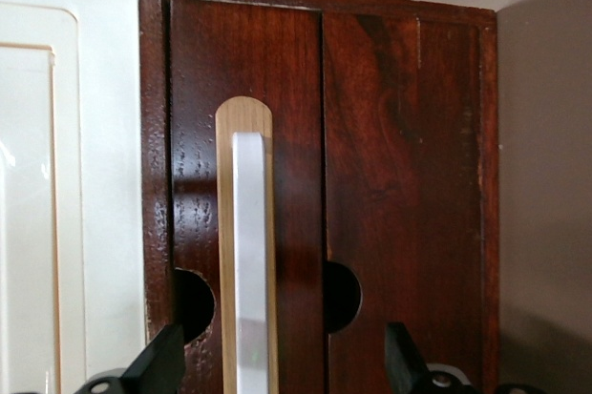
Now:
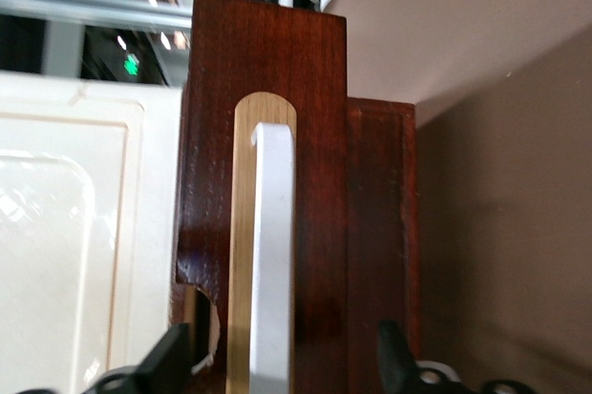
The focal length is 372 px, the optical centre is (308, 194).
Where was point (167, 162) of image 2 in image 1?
[124, 108]
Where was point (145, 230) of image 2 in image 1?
[99, 216]
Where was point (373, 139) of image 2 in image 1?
[438, 65]
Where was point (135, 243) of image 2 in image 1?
[84, 237]
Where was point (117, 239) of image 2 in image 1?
[56, 232]
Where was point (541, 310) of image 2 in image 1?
out of view
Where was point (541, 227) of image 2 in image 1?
out of view
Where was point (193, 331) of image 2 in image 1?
on the gripper
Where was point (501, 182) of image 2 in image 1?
out of view
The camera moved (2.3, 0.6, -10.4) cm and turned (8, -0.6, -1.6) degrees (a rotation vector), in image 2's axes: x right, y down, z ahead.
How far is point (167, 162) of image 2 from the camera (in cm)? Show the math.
Match in image 1: (124, 108)
Lens distortion: small
With the camera's turn undone = (124, 108) rotated by (-8, 0.6, 1.6) degrees = (135, 157)
Parallax in x = 135 - 167 = -32 px
Pixels from centre = 135 - 308 = -173 px
Depth = (focal length * move right - pixels from centre * move ahead) / parallax = (372 * 2.3 - (-173) * (-10.4)) / (-32) = (855.6 - 1799.2) / (-32) = -943.6 / (-32) = 29.5 cm
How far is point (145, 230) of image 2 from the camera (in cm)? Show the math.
Match in image 1: (99, 216)
Lens distortion: small
With the camera's turn undone = (99, 216) rotated by (-8, 0.6, 1.6) degrees = (99, 263)
Parallax in x = 99 - 145 = -46 px
Pixels from centre = 99 - 308 = -209 px
Depth = (focal length * move right - pixels from centre * move ahead) / parallax = (372 * 2.3 - (-209) * (-10.4)) / (-46) = (855.6 - 2173.6) / (-46) = -1318 / (-46) = 28.7 cm
